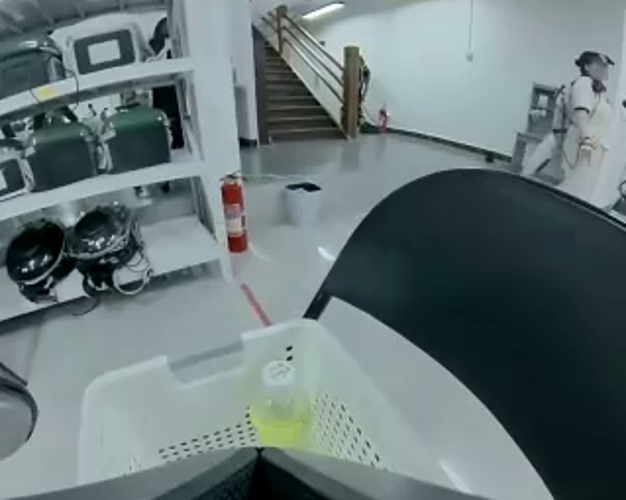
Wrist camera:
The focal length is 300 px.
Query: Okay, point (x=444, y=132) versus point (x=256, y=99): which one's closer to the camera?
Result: That's point (x=256, y=99).
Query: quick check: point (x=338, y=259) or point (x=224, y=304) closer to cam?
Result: Closer: point (x=338, y=259)
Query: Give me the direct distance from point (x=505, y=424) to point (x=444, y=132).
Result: approx 15.8 feet
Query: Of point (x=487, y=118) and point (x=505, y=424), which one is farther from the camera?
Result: Looks like point (x=487, y=118).
